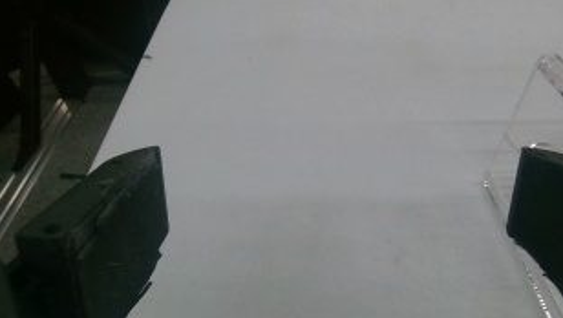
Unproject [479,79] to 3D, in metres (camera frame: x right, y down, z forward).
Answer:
(0.134, -0.054, 0.261)

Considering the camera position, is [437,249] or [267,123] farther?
[267,123]

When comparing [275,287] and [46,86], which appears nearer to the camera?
[275,287]

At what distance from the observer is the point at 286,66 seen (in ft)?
0.92

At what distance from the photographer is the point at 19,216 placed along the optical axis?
42.25 inches

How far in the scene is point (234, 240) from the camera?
18.0 centimetres

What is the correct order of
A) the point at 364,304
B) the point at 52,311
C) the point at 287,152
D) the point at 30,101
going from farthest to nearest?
the point at 30,101 → the point at 287,152 → the point at 364,304 → the point at 52,311

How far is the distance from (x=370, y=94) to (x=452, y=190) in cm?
8.7

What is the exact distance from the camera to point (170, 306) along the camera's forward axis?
159mm

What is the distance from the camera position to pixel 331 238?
7.05 inches

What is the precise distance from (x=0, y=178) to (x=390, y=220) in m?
1.31

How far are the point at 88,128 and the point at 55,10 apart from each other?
1.217 feet

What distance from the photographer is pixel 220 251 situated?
0.579 feet

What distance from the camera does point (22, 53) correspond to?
1.16 metres

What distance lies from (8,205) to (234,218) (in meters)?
1.17

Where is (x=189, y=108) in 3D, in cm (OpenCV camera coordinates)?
(-5.7, -3.1, 24.9)

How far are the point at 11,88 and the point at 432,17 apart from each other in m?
1.26

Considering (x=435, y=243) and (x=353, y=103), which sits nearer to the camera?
(x=435, y=243)

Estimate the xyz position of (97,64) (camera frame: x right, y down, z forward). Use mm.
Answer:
(-640, -330, 1398)

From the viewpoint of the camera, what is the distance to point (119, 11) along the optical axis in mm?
1249

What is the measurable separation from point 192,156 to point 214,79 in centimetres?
7.3

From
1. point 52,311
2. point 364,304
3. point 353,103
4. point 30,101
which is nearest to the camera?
point 52,311

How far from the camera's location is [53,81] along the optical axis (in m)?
1.34
